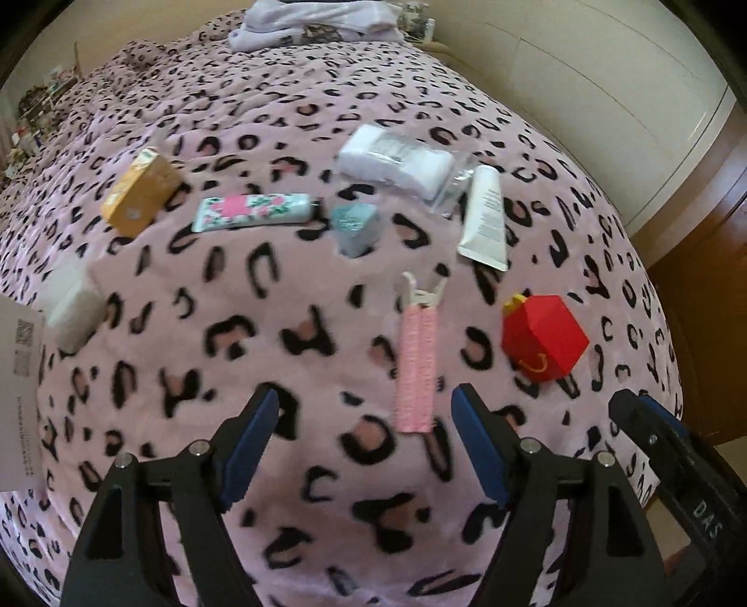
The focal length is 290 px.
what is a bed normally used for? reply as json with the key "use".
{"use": "sleeping or resting on"}
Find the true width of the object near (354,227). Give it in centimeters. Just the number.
3.6
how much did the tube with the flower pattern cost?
i can't tell its price from the photo.
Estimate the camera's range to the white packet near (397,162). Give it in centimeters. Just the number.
21.1
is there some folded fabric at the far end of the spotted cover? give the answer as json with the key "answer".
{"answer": "yes"}
